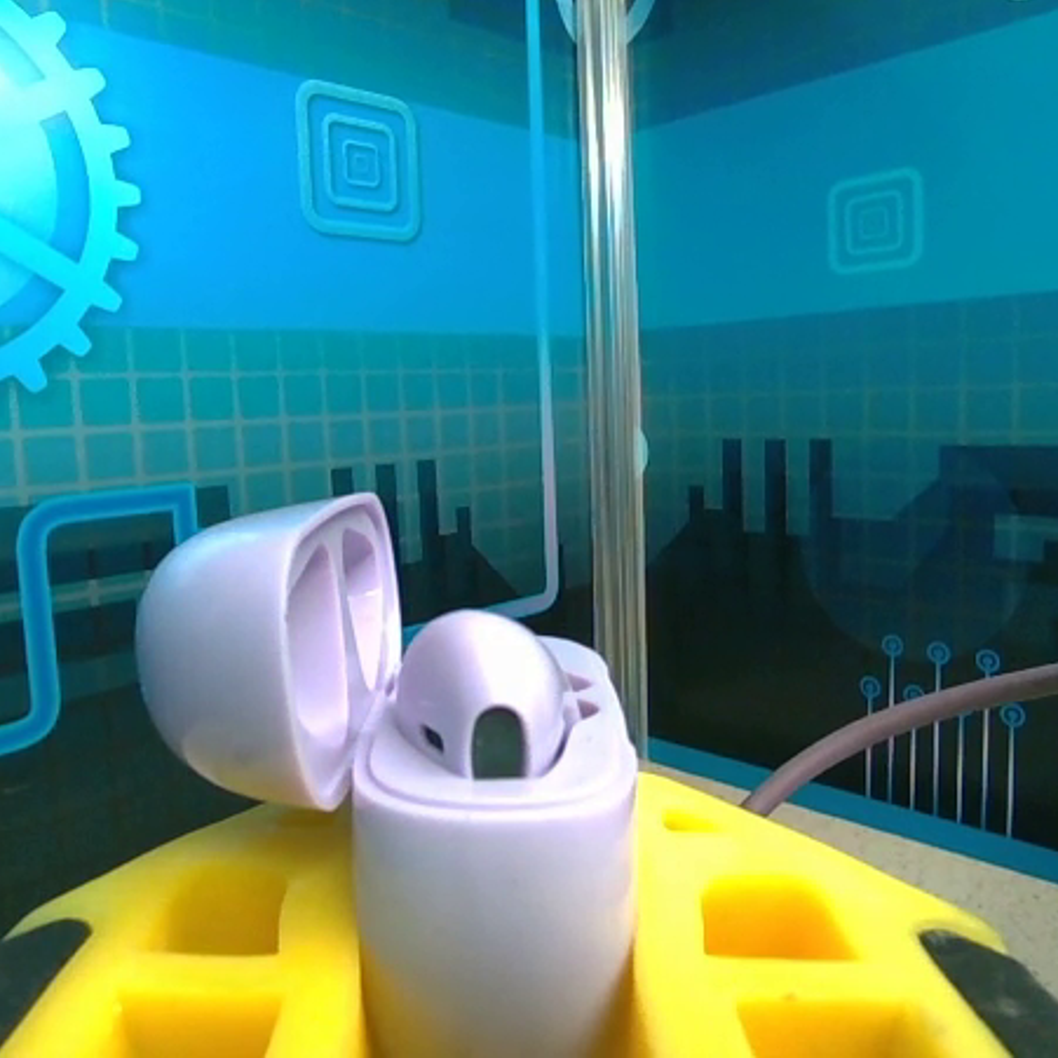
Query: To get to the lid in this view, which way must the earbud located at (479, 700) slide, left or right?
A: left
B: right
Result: A
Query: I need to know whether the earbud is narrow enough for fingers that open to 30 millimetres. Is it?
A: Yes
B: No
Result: A
